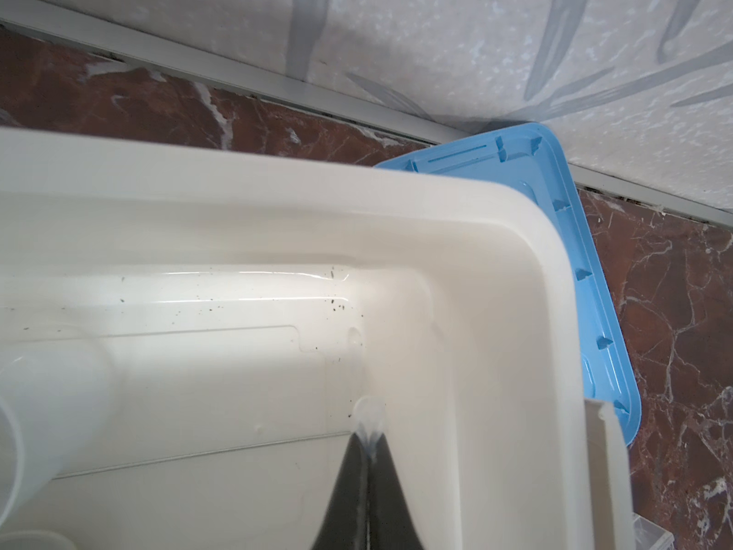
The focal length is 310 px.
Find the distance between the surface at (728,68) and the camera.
About 24.3cm
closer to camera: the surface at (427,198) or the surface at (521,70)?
The surface at (427,198)
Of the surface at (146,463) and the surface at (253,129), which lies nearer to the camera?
The surface at (146,463)
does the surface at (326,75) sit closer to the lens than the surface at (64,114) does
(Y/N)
N
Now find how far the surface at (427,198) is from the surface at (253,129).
About 20.7cm
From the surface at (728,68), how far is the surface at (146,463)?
About 51.2cm
